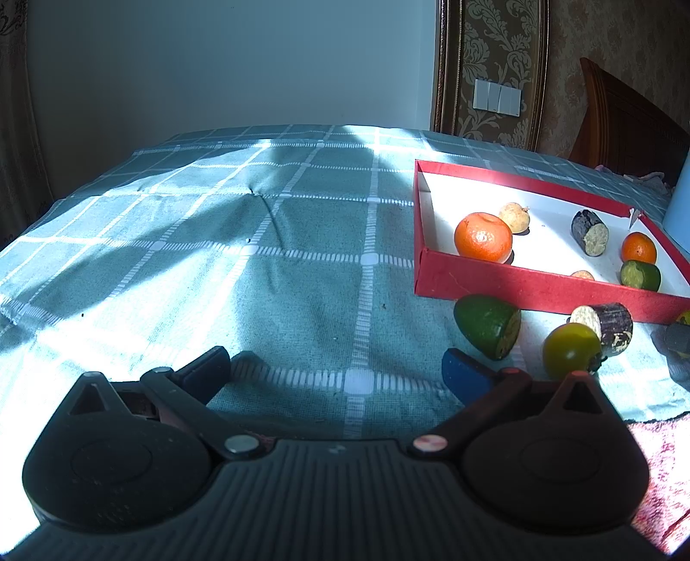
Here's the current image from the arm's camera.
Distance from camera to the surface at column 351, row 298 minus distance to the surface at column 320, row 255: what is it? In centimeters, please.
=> -3.8 cm
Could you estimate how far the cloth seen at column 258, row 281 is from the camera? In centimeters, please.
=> 20.7 cm
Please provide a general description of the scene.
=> A black two-fingered gripper is positioned over a surface covered with a blue-green cloth bearing a white grid pattern. On the right, a shallow box with red sides and a white interior holds several pieces of produce, and further pieces lie in front of it. A plain pale wall, a patterned wall panel and a dark wooden headboard appear in the background.
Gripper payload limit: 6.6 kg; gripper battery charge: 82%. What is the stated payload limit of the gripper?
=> The stated payload limit of the gripper is 6.6 kg.
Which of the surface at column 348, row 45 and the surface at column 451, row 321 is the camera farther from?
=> the surface at column 348, row 45
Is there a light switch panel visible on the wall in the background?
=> Yes, a white switch panel is visible on the patterned part of the wall.
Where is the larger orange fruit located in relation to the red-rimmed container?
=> The larger orange fruit is inside the red-rimmed container.
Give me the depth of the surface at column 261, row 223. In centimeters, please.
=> 27.2 cm
